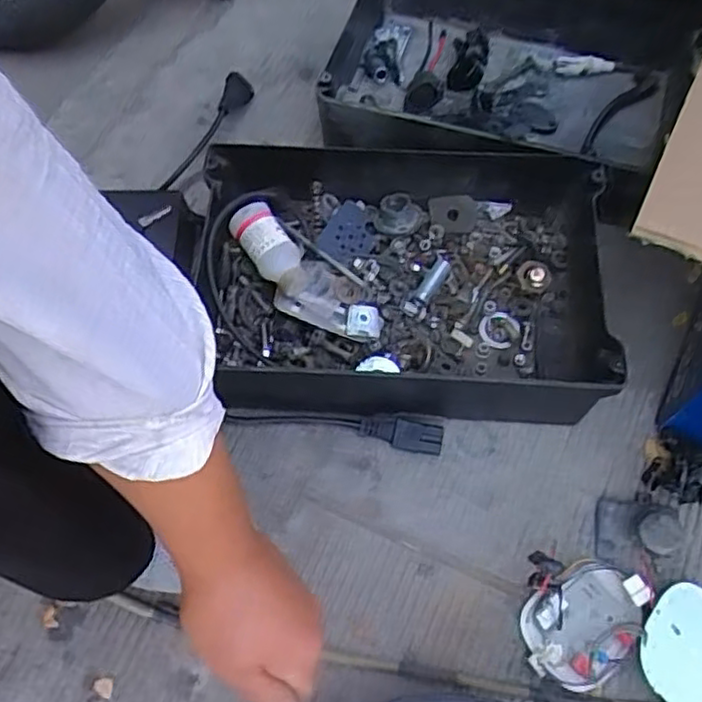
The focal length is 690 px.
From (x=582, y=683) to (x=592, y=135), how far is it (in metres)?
0.505

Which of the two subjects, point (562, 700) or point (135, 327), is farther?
point (562, 700)

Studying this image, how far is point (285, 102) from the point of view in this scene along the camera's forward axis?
29.73 inches

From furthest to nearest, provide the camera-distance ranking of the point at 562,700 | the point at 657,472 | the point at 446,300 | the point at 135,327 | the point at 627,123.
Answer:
the point at 627,123, the point at 446,300, the point at 657,472, the point at 562,700, the point at 135,327

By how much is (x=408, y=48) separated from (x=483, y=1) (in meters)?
0.100

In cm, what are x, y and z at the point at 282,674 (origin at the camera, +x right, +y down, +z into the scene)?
(-3.8, 18.1, 38.7)

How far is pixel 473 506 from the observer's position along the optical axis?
54.2cm

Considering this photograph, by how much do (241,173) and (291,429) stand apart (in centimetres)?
23.4

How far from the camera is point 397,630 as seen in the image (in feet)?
1.641

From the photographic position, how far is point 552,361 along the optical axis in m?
0.581

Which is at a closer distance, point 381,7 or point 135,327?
point 135,327

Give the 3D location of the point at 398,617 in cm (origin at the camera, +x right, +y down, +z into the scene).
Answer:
(3.5, 19.4, 50.4)

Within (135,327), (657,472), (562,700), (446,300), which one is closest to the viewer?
(135,327)

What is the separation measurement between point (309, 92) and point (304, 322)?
0.320 metres

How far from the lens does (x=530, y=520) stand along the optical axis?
537 mm

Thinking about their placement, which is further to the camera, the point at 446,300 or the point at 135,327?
the point at 446,300

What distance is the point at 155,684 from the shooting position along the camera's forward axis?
491mm

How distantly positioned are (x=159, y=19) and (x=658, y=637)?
31.77 inches

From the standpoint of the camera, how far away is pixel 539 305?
606 millimetres

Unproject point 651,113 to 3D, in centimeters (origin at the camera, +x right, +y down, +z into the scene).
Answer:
(31.7, -25.0, 73.0)

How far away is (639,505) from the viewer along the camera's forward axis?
53.7 cm

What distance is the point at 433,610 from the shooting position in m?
0.505

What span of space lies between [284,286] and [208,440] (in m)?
0.248
